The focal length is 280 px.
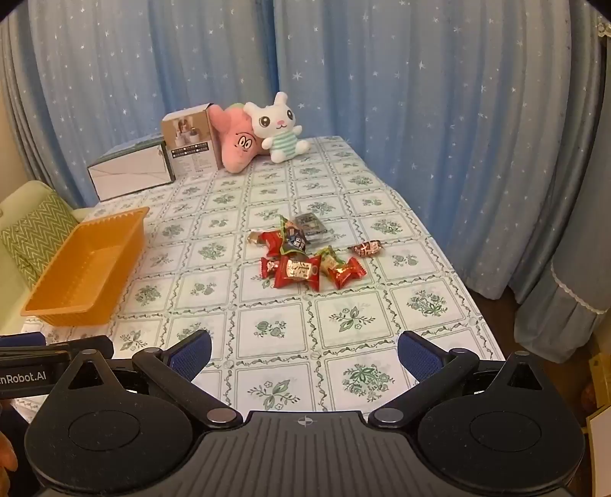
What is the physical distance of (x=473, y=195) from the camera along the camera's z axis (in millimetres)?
1022

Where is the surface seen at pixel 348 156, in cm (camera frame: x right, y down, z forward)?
(11.9, -28.7, 72.0)

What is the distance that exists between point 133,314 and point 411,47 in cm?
102.8

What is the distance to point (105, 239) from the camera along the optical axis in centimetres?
51.6

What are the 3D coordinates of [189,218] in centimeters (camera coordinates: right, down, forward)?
(-24.3, -9.9, 56.9)

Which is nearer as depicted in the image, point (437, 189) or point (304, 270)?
point (304, 270)

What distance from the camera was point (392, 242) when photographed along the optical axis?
0.45 meters

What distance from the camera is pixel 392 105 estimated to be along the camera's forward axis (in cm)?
83.2

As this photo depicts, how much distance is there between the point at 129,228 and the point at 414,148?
918 millimetres

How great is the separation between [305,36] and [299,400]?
3.006ft

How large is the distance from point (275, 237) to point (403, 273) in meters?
0.20

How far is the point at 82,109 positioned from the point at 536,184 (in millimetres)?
1990

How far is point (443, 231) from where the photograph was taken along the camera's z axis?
116.3cm

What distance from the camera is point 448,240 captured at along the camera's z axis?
1.21 meters

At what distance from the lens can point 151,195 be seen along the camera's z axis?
687mm

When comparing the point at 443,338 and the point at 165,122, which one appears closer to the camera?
the point at 443,338

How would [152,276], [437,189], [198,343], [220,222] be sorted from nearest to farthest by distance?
[198,343], [152,276], [220,222], [437,189]

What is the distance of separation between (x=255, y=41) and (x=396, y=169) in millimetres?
675

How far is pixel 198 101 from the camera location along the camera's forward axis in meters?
0.88

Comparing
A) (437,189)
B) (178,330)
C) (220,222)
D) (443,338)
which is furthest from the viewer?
(437,189)

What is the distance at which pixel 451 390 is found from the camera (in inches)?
2.58

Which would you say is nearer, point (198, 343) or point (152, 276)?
point (198, 343)

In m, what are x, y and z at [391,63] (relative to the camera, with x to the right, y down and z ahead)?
(0.285, -0.656, 0.731)
